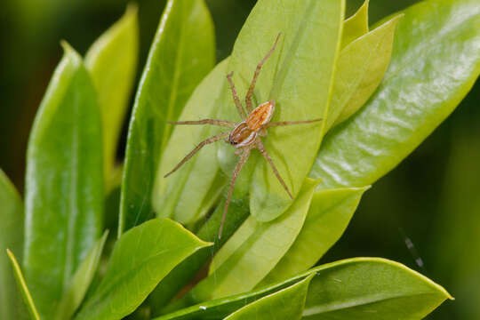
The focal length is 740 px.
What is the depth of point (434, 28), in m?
0.108
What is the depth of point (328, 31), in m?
0.090
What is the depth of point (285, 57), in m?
0.095
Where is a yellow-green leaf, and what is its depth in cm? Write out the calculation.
Pixel: (114, 79)
Opposite edges: (107, 188), (128, 6)
Apparent span = √((128 - 107)² + (188 - 6)²) = 183 px
Actual span ≈ 3.8 cm
Distance = focal length · actual span / apparent span = 740 · 3.8 / 183 = 15.4 cm
